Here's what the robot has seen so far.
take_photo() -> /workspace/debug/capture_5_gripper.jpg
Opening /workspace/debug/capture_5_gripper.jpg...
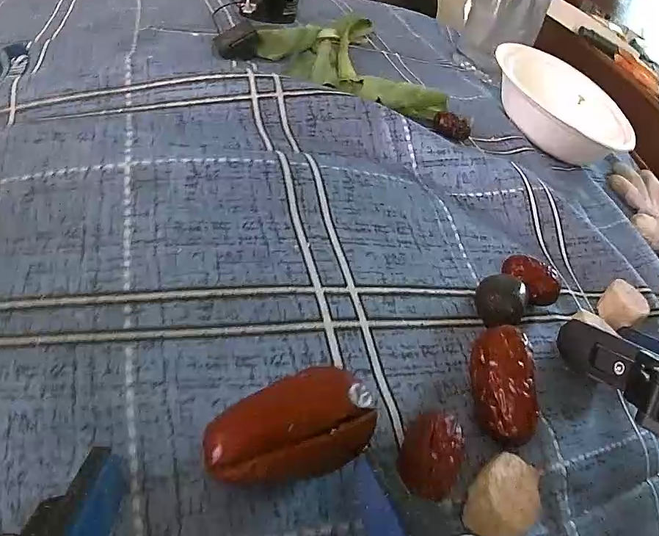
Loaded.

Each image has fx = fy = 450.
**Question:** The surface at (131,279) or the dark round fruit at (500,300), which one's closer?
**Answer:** surface at (131,279)

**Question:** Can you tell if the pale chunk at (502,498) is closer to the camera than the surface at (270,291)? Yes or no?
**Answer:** Yes

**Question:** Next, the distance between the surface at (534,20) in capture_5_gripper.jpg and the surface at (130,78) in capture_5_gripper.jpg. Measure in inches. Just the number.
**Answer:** 16.7

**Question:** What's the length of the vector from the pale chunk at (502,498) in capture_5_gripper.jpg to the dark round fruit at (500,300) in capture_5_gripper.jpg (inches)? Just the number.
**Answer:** 3.4

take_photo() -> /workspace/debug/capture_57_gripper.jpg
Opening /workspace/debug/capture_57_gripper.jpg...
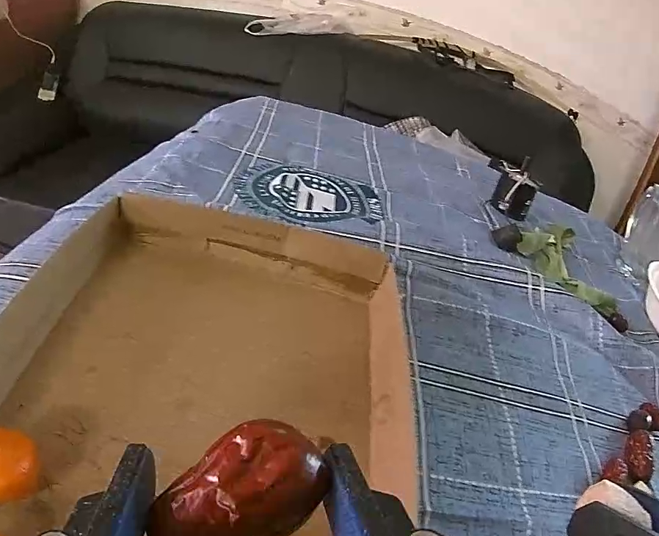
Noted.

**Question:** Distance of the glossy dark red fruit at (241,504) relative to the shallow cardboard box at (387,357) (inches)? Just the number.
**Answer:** 7.1

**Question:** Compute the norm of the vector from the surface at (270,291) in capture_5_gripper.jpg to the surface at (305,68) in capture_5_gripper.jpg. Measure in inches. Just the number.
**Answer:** 8.3

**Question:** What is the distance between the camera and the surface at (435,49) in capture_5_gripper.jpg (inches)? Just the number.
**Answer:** 18.3

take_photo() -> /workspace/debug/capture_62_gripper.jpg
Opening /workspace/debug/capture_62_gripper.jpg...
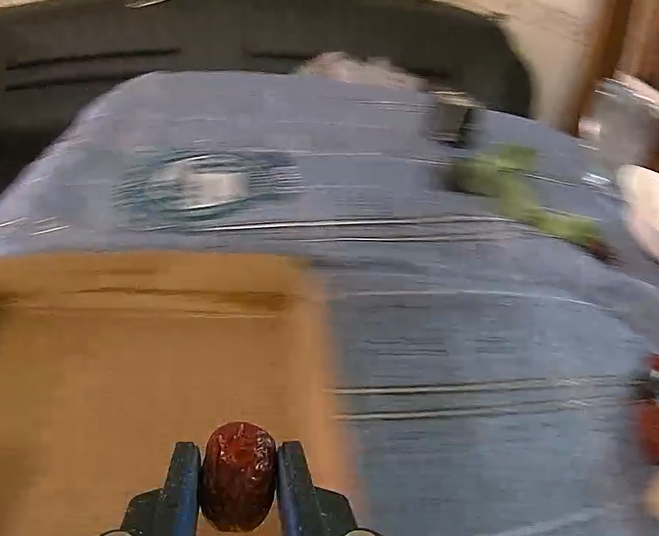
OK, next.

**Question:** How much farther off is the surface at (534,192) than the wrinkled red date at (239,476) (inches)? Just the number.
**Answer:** 14.3

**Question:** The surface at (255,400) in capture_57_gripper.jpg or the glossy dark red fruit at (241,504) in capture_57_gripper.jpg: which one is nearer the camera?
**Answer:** glossy dark red fruit at (241,504) in capture_57_gripper.jpg

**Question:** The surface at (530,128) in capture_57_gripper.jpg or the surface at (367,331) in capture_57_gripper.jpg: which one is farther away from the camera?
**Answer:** surface at (530,128) in capture_57_gripper.jpg

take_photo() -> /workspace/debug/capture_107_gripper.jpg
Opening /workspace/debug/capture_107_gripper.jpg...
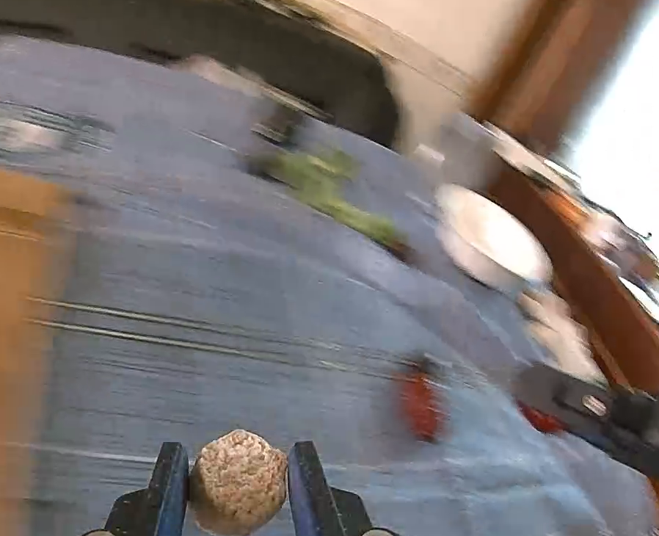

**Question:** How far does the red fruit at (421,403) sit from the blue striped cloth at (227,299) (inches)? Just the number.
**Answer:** 5.5

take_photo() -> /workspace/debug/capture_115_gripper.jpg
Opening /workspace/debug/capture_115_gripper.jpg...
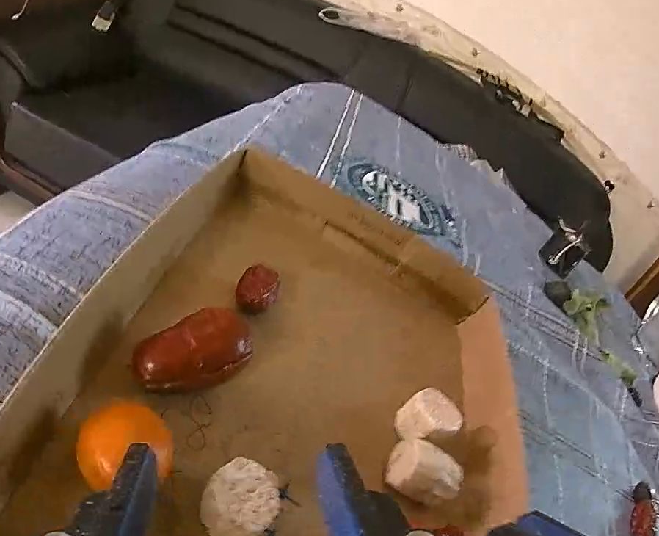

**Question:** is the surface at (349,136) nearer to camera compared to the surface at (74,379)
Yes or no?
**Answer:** No

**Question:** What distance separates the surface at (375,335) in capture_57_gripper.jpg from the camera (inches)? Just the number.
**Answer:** 11.5

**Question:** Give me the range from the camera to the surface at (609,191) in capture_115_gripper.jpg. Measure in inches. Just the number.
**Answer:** 53.7

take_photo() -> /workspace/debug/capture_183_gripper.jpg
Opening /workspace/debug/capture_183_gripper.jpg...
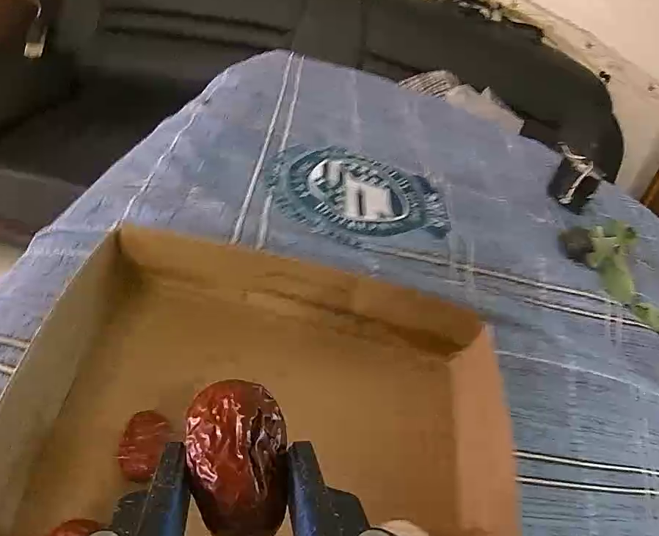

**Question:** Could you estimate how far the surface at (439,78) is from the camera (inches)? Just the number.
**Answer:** 40.3

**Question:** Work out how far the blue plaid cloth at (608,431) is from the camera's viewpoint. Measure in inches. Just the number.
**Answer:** 10.1

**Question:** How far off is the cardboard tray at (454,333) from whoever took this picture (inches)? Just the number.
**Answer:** 9.5

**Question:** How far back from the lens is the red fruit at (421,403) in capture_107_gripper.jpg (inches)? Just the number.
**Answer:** 10.6

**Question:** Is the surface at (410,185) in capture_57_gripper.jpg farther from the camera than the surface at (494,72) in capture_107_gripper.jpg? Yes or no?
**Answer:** No

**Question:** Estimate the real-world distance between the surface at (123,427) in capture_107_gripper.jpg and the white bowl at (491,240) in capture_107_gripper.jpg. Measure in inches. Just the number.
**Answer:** 20.6

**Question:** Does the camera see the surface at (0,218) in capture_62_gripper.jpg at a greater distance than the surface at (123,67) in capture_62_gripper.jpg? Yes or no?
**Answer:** No

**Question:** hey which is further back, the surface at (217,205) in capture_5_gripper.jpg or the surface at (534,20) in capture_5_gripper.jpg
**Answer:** surface at (534,20) in capture_5_gripper.jpg

